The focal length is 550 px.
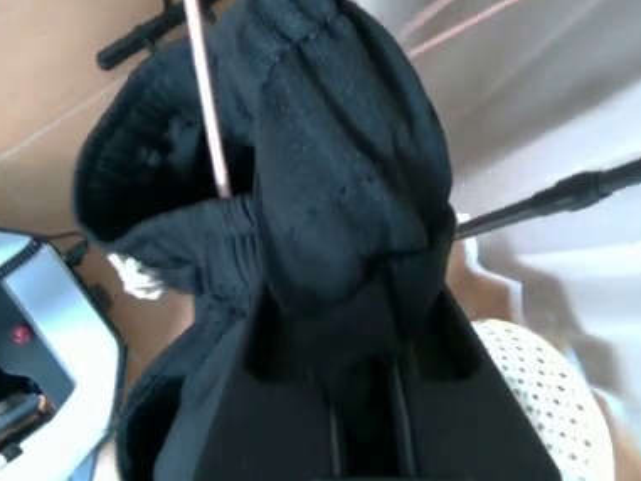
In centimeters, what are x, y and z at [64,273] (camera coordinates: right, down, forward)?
(-45.3, 5.8, 93.6)

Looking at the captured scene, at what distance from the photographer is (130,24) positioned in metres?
1.303

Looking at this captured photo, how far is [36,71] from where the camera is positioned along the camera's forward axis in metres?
1.231

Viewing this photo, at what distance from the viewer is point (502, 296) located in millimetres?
1408

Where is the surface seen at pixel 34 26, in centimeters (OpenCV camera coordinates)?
(-67.9, -50.9, 124.1)

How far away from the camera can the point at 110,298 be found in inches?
45.39

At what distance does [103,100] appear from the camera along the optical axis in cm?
126.1

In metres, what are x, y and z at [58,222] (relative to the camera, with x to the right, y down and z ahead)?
(-0.590, -0.039, 1.188)

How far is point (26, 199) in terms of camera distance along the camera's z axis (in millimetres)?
1184

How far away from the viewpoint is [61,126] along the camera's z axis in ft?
4.016

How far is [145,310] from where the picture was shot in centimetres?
120.2

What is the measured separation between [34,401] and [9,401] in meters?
0.040

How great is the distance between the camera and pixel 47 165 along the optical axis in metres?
1.207
